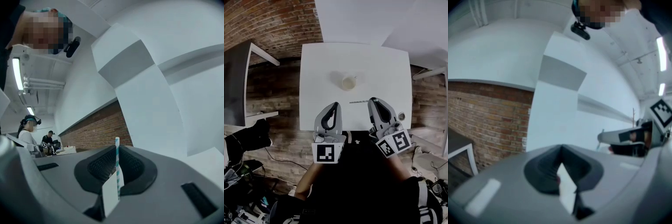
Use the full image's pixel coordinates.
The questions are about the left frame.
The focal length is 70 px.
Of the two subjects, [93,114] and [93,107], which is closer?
[93,107]

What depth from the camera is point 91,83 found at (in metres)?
0.911

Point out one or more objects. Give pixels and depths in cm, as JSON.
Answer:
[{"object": "straw", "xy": [117, 160], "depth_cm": 9.9}]

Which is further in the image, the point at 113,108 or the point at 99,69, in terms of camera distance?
the point at 113,108

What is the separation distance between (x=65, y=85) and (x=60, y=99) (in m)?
0.735

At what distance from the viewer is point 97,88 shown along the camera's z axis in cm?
82.7

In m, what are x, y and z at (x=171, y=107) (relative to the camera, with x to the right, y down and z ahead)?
(0.379, -0.029, 0.325)

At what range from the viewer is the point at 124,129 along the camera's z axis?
2.537 feet

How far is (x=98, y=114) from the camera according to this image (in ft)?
3.450

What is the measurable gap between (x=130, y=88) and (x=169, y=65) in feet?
1.394

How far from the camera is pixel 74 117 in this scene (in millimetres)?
1344

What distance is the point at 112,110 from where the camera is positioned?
87.0 cm

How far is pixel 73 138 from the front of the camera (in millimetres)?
1847

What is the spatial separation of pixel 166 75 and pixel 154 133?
551mm

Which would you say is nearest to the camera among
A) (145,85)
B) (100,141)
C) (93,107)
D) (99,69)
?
(145,85)

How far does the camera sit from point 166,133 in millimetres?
348

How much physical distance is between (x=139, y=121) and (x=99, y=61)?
0.613m

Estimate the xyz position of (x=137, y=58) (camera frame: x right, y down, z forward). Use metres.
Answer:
(0.171, -0.380, 0.371)
